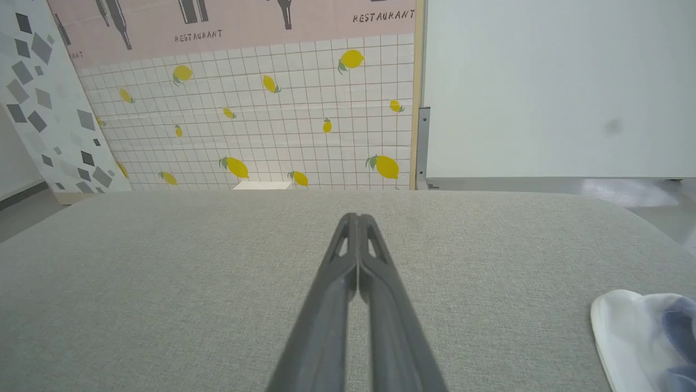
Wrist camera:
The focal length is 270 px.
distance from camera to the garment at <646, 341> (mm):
215
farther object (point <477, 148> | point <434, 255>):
point <477, 148>
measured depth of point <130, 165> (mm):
1171
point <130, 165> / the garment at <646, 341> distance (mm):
1558
